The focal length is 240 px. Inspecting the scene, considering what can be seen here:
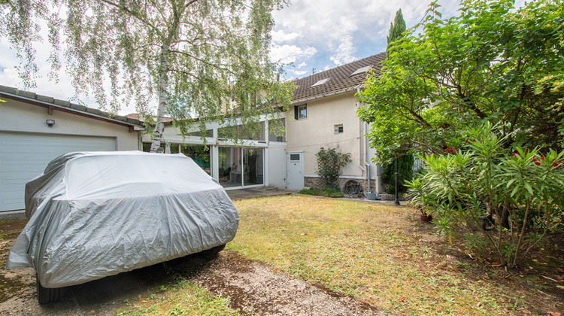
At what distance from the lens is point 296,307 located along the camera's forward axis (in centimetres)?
227

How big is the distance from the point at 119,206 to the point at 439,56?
510cm

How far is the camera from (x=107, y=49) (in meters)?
6.32

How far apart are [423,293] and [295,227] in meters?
2.96

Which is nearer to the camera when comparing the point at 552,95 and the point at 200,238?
the point at 200,238

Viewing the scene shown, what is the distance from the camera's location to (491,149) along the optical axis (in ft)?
8.71

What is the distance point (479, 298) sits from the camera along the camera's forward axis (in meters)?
2.44

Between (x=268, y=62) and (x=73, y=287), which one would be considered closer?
(x=73, y=287)

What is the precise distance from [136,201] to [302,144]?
10.6 metres

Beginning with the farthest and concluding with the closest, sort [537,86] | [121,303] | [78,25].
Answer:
[78,25] → [537,86] → [121,303]

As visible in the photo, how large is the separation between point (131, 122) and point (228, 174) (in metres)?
5.02

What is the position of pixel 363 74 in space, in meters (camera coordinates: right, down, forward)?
(3.89, -4.00, 11.43)

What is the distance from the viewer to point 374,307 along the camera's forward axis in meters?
2.29

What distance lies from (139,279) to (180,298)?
2.73ft

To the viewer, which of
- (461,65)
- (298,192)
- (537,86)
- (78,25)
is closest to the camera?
(537,86)

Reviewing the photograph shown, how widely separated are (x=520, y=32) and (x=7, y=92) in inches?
394

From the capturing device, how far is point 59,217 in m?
2.13

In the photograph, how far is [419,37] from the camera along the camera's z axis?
14.4 ft

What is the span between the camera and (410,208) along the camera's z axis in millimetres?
7672

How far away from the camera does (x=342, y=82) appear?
469 inches

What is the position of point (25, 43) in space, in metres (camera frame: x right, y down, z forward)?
(-5.72, -2.56, 5.34)

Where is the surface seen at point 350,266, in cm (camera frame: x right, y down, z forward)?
(91, 146, 322)
